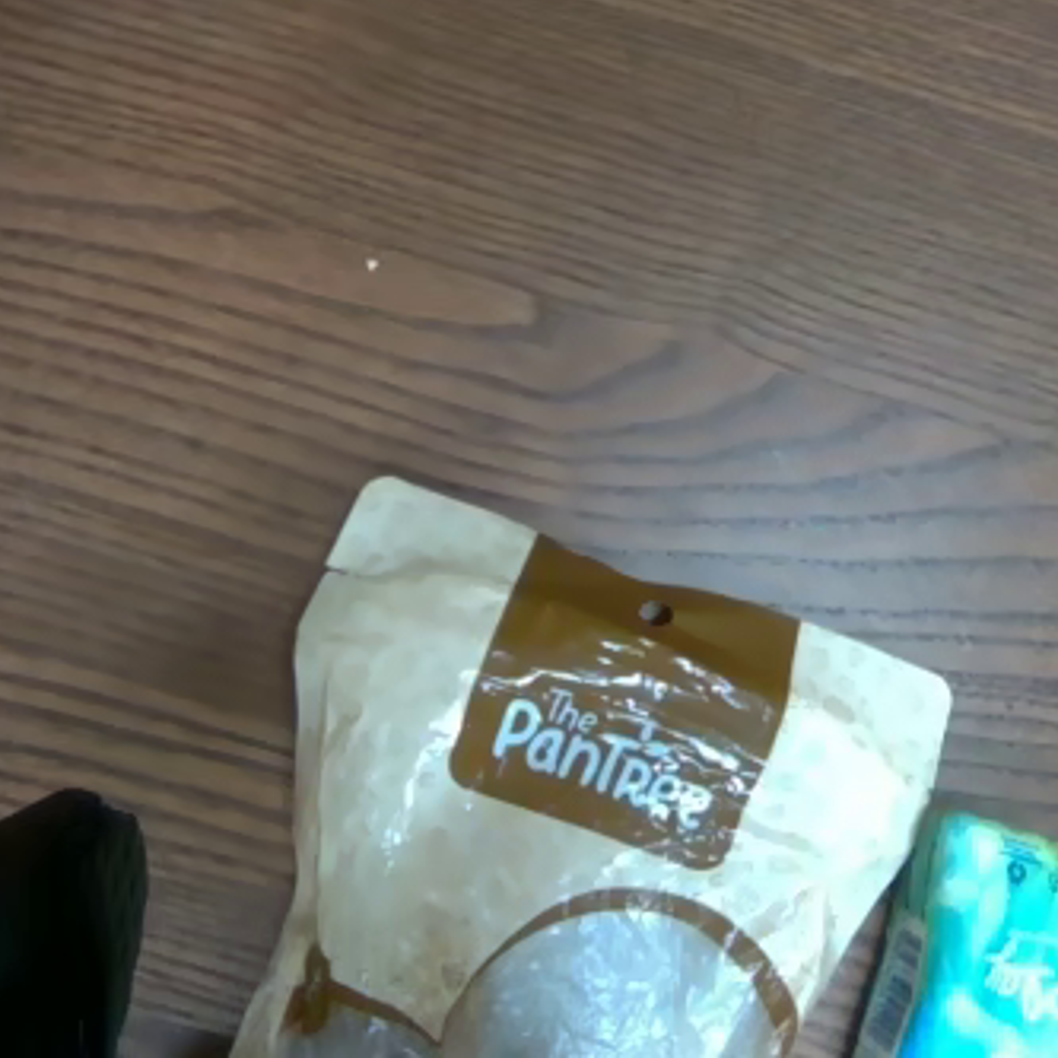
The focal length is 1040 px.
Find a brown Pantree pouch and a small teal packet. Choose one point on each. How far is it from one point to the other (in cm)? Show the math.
Brown Pantree pouch: pixel (617, 760), depth ≈ 23.0 cm
Small teal packet: pixel (1008, 983), depth ≈ 23.0 cm
Difference across the image ≈ 10.1 cm
Depth difference = 23.0 - 23.0 = 0.0 cm
Total distance = √(difference across the image² + depth difference²) = √(10.1² + 0.0²) = 10.1 cm
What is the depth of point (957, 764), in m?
0.264
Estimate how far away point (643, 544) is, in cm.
26.5
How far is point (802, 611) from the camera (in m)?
0.266
